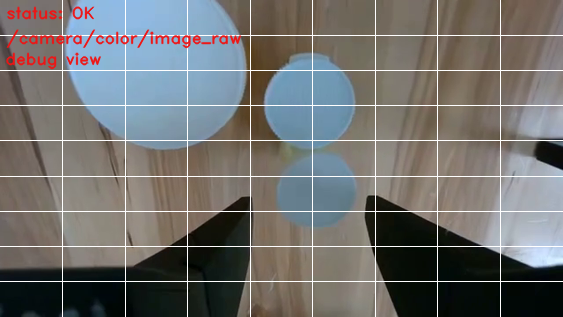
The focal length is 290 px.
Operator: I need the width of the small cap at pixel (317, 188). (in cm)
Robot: 2.5 cm
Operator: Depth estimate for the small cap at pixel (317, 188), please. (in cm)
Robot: 9.1 cm
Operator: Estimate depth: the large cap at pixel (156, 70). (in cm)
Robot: 7.2 cm
